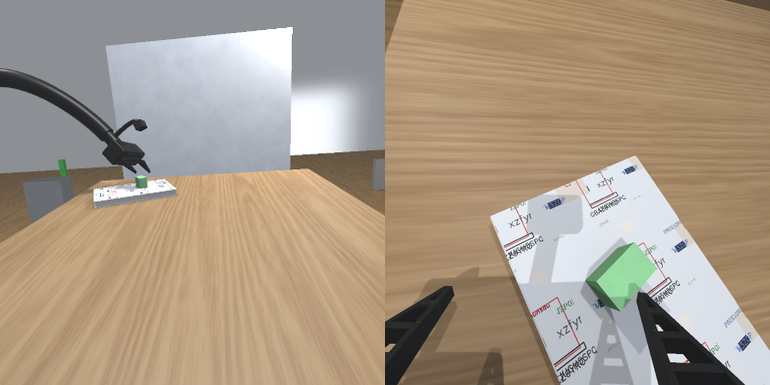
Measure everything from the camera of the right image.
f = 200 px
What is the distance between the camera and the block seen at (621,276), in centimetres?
12.5 centimetres
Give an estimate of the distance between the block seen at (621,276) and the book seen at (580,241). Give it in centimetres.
4.3 centimetres
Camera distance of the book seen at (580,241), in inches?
6.2 inches
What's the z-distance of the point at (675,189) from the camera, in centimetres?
21.7 centimetres
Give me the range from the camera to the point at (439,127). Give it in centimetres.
18.8 centimetres
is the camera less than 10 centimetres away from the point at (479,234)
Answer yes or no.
no
